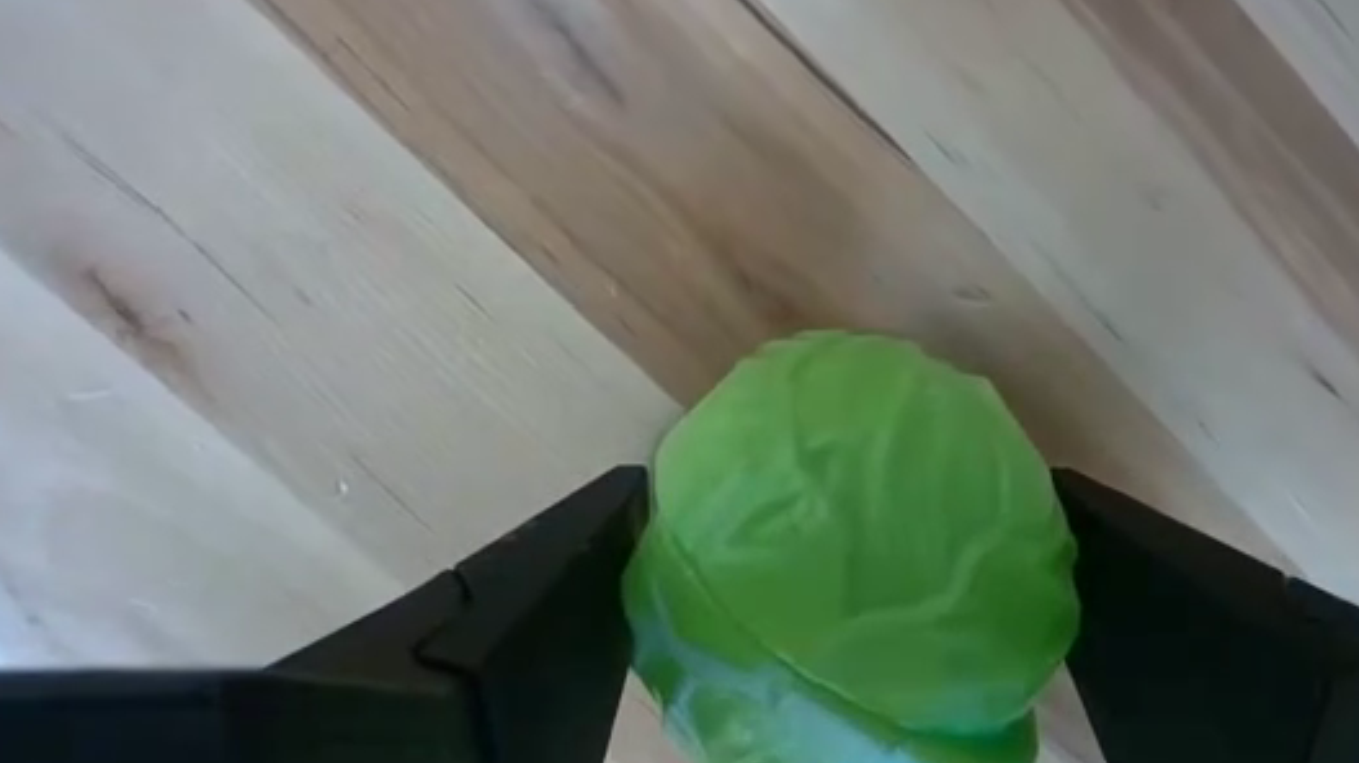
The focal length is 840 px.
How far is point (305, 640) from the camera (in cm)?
11.0
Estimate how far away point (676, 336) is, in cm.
10.7
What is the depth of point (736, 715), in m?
0.082
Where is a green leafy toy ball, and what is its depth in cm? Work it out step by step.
Location: (847, 586)
Edges: (625, 577), (1071, 577)
Span in the image = 1071 - 625 = 446 px
Physical span: about 4.6 cm
Distance from the camera = focal length * physical span / span in the image = 840 * 4.6 / 446 = 8.7 cm
